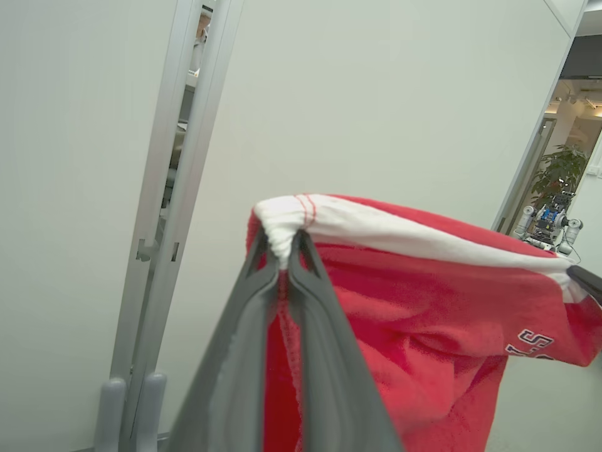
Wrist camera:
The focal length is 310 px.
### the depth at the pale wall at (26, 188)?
34.8 centimeters from the camera.

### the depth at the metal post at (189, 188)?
46.4 centimeters from the camera.

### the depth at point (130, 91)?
37.6 centimeters from the camera.

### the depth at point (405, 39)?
58.8 centimeters from the camera.

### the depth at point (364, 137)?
61.7 centimeters from the camera.

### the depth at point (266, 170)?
52.4 centimeters from the camera.

